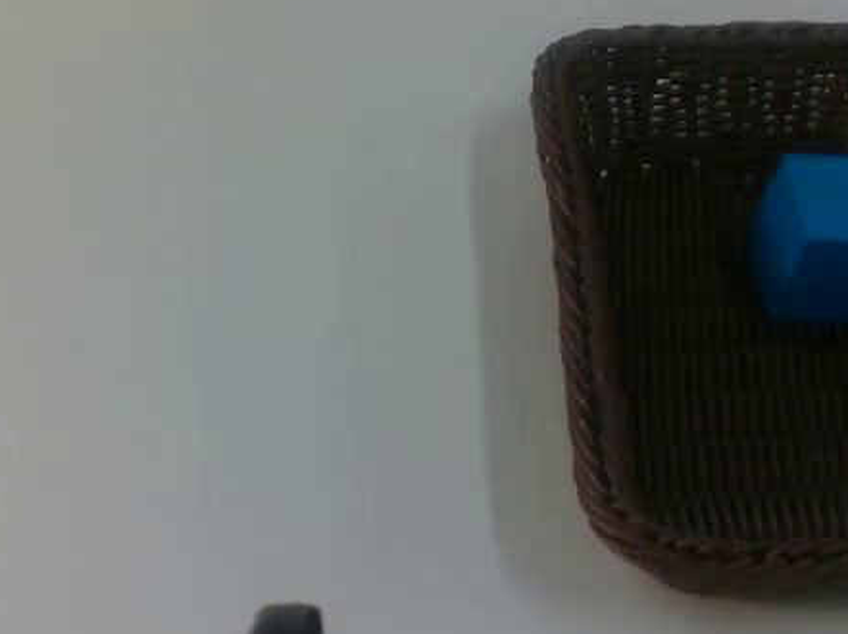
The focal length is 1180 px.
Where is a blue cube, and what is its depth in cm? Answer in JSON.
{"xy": [835, 239], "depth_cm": 47.0}
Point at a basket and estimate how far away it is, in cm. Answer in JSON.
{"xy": [562, 260], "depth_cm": 46.6}
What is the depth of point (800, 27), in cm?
56.0
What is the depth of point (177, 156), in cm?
61.2
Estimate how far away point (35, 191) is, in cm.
59.6
